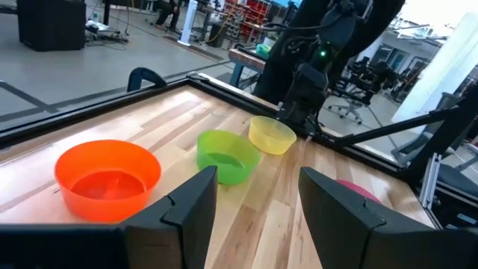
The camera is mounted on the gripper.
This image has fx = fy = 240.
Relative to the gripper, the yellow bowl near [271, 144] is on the right.
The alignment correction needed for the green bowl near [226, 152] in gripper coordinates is 4.0cm left and 14.2cm down.
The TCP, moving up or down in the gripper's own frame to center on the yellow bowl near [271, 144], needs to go 15.1cm down.
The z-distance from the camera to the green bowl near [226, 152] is 49.2cm.
